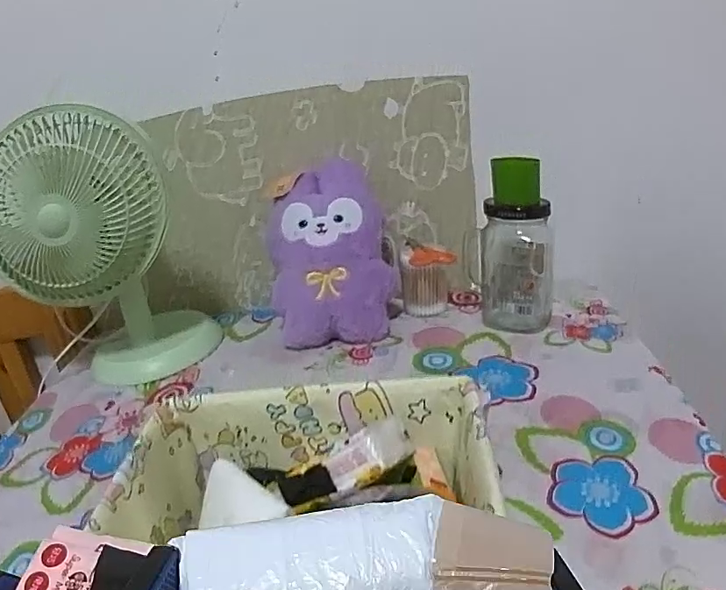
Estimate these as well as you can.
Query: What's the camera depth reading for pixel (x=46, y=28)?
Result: Roughly 59.2 centimeters
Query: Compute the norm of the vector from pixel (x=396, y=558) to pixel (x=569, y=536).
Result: Roughly 25.4 centimeters
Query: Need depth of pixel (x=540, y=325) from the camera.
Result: Roughly 57.3 centimeters
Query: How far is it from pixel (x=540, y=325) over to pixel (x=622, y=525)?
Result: Roughly 29.7 centimeters
